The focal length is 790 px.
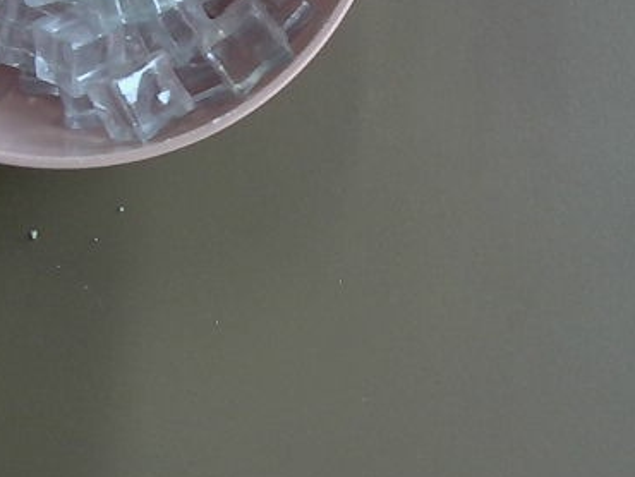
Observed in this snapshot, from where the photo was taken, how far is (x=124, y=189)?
0.33 m

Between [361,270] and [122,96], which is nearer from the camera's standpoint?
[122,96]

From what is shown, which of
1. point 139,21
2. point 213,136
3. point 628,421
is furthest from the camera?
point 628,421

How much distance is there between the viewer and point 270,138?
0.33 meters

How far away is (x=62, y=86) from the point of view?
254mm

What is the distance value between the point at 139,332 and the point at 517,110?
18.4 cm

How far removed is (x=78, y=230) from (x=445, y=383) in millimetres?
167

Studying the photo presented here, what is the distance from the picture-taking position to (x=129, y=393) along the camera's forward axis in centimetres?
33.7

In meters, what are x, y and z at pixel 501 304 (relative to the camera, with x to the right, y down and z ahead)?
(0.078, 0.028, 0.341)

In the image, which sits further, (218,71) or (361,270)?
(361,270)

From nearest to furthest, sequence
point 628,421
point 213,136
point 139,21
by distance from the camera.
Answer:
point 139,21 < point 213,136 < point 628,421

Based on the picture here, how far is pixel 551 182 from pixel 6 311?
0.23m

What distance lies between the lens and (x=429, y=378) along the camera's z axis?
34.3cm

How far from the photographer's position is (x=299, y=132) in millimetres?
329

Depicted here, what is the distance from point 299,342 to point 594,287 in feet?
0.42

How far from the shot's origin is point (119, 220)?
0.33 meters

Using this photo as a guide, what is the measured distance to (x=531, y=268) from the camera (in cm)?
34.0

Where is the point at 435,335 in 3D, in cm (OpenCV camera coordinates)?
(5.0, 4.1, 34.1)

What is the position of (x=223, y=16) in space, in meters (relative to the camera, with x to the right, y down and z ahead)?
(-0.031, -0.073, 0.254)

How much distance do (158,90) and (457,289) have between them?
158 millimetres

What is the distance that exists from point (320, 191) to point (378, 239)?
0.105ft

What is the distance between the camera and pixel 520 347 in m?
0.34

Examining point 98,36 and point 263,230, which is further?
point 263,230
